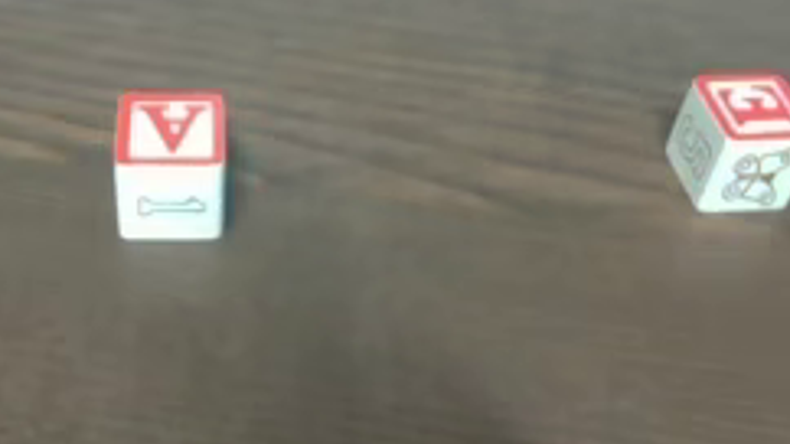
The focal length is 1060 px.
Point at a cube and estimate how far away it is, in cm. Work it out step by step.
Pixel: (168, 151)
Edge pixels: (171, 93), (171, 239)
Span in pixels = 239 - 93 = 146 px
True span ~ 4.2 cm
Depth = focal length * true span / span in pixels = 1060 * 4.2 / 146 = 30.5 cm
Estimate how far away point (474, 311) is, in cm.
29.5
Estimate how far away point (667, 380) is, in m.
0.281
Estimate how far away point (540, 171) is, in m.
0.337
